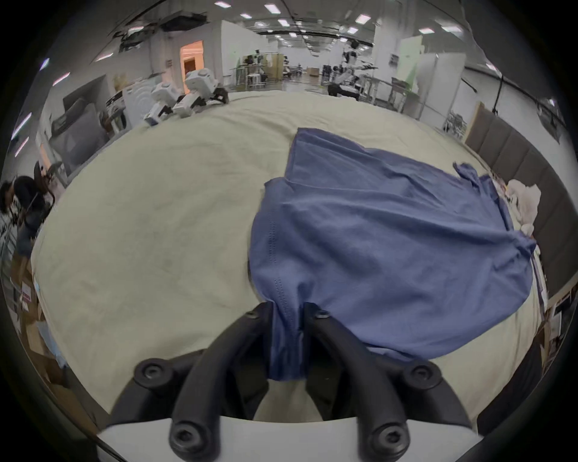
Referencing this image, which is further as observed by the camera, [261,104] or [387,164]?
[261,104]

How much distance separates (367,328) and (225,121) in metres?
0.482

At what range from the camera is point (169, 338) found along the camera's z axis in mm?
90

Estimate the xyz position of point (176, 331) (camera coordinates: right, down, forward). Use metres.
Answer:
(-0.084, 0.074, 0.094)

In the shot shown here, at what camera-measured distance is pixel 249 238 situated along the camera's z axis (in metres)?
0.153

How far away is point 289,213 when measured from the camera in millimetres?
175

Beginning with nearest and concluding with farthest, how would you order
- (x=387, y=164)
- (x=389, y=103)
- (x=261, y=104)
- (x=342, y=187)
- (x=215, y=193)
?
(x=215, y=193) → (x=342, y=187) → (x=387, y=164) → (x=261, y=104) → (x=389, y=103)

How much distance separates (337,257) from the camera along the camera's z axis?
153 millimetres

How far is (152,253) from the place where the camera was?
0.431 ft

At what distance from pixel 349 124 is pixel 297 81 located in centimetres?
644.2

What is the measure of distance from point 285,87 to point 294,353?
18.237 feet

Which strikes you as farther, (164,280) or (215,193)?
(215,193)

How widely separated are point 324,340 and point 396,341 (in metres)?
0.091

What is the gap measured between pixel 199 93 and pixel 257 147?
503 mm

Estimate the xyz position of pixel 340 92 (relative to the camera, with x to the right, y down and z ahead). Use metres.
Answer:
(1.066, -2.892, 2.662)

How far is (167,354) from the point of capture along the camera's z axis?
8.2 centimetres

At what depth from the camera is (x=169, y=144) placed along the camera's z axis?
0.936 ft

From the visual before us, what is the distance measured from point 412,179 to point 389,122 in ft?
1.262

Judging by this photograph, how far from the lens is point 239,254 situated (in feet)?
0.446

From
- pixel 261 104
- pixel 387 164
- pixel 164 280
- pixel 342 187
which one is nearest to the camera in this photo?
pixel 164 280

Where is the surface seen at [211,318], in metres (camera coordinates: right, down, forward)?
(-0.056, 0.062, 0.103)

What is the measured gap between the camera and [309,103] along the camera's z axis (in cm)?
49.3

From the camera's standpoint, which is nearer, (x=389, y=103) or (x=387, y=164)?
(x=387, y=164)
